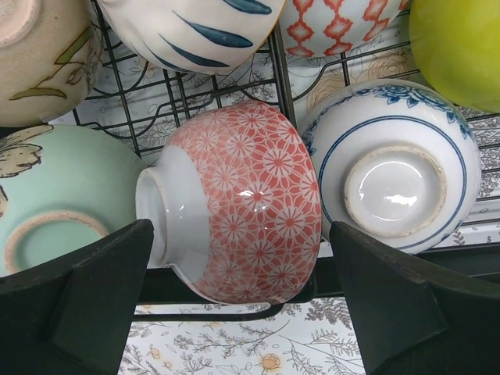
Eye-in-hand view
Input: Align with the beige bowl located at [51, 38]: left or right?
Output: It's left for the beige bowl located at [51, 38].
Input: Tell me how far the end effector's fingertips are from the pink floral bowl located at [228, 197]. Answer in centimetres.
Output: Something like 3.0 centimetres.
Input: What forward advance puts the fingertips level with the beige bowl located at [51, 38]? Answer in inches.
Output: Around 2.9 inches forward.
